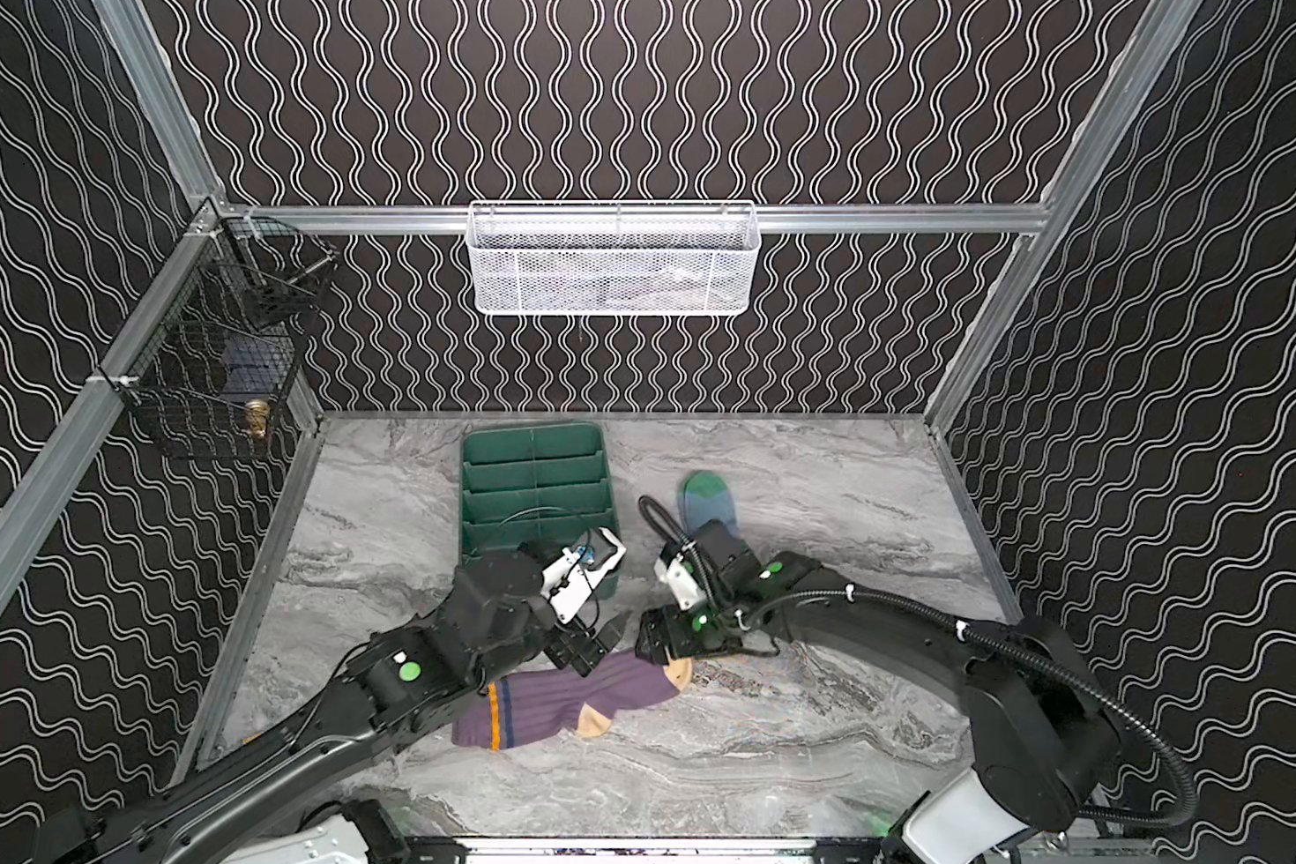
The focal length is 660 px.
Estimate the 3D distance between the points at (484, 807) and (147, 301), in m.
0.74
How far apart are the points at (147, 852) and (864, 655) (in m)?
0.54
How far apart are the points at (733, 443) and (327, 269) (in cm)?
72.5
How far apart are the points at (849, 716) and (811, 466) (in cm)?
44.5
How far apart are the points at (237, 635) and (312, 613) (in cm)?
13.3
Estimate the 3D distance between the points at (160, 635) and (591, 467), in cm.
64.0
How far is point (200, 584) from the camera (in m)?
0.93
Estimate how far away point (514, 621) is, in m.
0.53
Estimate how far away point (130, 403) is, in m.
0.73
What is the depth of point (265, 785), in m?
0.45
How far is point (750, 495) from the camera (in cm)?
111.9
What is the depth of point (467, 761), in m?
0.85
